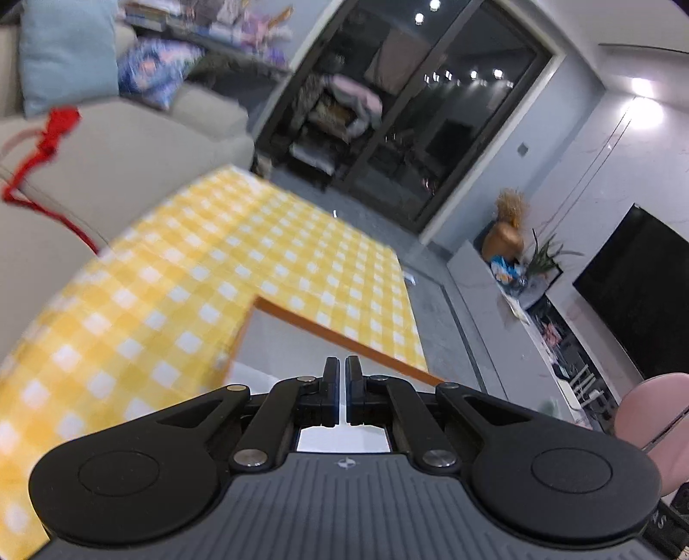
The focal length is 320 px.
How far does the camera sit from the spot at pixel [540, 50]?
182 cm.
How much distance separates the camera from the spot at pixel [392, 178]?
267 cm, roughly.
Camera distance of the spot at pixel [432, 102]?
Approximately 226 cm.
At what distance from the camera does the spot at pixel [446, 173] appear?
I'd say 261 cm.
What depth does the camera see the spot at pixel [468, 75] at?
I'd estimate 210 cm.
Is the spot at pixel [78, 260] further away from the camera than the spot at pixel [516, 435]? Answer yes or no.
Yes
